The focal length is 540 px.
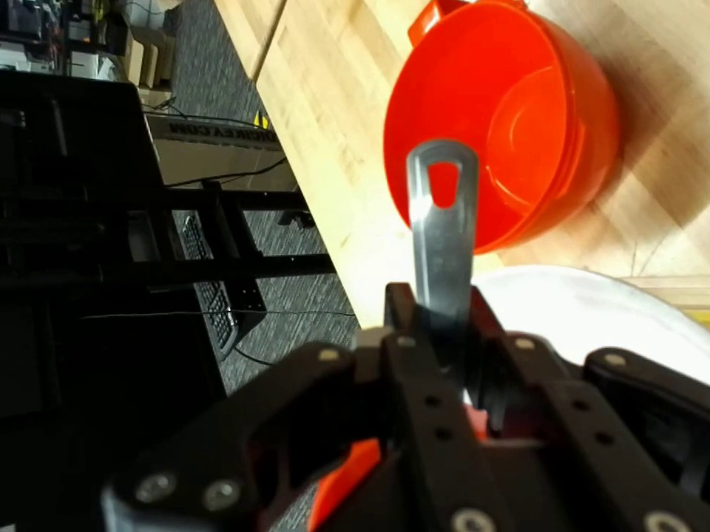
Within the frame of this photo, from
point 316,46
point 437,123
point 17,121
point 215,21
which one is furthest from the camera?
point 215,21

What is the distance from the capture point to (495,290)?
0.208 meters

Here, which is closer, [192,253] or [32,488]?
[32,488]

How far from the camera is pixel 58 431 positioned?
3.235 feet

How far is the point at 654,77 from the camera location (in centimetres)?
29.2

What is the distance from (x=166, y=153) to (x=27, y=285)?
0.774 metres

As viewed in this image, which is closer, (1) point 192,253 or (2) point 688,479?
(2) point 688,479

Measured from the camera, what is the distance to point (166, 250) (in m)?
1.341

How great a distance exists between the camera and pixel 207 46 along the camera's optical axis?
2955 millimetres

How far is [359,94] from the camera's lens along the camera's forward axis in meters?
0.510

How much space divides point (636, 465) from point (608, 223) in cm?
26.4

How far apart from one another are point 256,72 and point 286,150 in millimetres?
134

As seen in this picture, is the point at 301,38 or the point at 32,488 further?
the point at 32,488

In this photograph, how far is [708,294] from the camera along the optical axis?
10.74 inches

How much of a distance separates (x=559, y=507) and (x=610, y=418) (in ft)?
0.068

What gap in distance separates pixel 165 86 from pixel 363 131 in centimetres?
352.2

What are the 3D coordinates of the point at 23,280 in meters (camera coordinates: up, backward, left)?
(-0.029, -1.067, 0.663)

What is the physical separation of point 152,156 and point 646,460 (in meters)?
1.640

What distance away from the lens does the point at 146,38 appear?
3495 millimetres

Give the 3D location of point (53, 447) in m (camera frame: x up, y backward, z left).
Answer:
(-0.329, -0.969, 0.546)

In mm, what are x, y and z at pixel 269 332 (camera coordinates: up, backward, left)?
(-301, -2455, 390)

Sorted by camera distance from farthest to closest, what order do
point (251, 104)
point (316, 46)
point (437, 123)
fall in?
point (251, 104) > point (316, 46) > point (437, 123)

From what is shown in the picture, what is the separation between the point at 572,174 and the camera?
0.857 ft
